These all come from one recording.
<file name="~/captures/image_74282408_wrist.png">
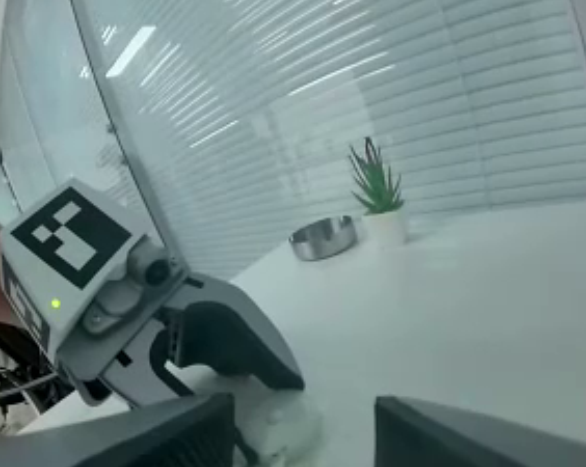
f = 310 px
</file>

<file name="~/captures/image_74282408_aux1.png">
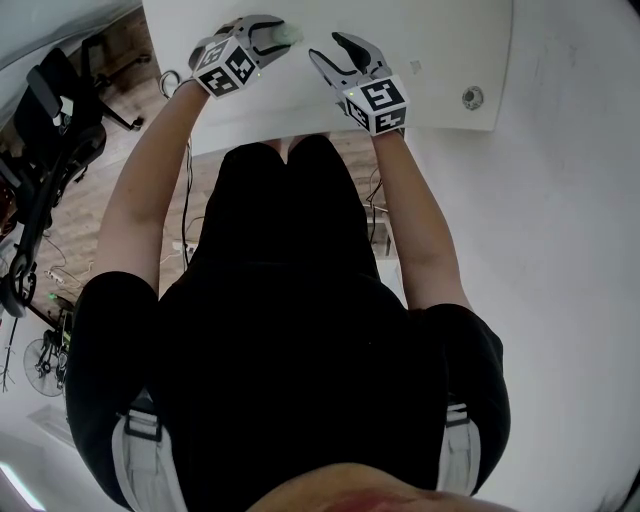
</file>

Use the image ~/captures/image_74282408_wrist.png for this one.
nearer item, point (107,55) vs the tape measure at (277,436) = The tape measure at (277,436)
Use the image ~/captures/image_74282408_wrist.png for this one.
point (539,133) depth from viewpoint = 33.2 centimetres
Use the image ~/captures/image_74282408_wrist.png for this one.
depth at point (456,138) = 40.0 centimetres
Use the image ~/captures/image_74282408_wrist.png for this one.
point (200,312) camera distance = 20.9 centimetres
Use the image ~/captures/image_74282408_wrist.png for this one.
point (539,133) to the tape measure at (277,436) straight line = 44.3 centimetres
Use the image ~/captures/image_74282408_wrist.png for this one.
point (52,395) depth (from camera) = 67.4 centimetres
